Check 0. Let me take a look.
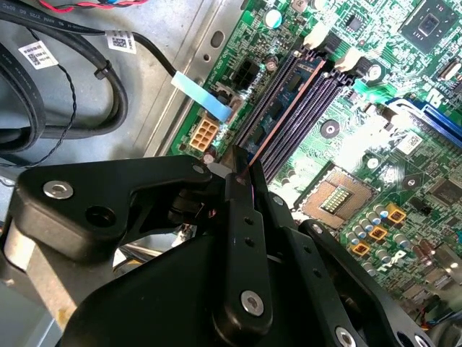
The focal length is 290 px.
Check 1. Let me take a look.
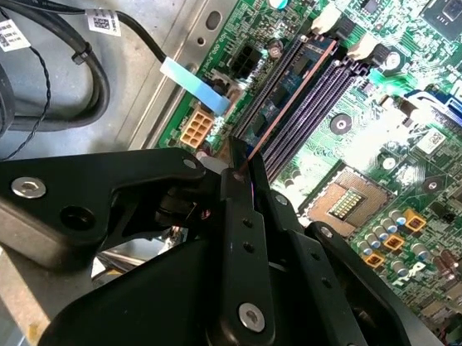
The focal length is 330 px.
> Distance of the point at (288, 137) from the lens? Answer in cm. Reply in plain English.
That's 17.6 centimeters.
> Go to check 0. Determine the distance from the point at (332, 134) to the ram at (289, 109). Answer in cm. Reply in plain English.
Just about 3.5 centimeters.
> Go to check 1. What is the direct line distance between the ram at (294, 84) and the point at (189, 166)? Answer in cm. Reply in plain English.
That's roughly 7.7 centimeters.
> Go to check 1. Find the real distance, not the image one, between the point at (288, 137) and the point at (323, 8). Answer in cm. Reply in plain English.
Around 6.4 centimeters.
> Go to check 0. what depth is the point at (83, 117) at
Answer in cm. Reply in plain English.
It's about 18.5 centimeters away.
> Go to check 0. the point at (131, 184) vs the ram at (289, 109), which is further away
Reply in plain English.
Looks like the ram at (289, 109).
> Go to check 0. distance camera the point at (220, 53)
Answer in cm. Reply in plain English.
Approximately 16.3 centimeters.
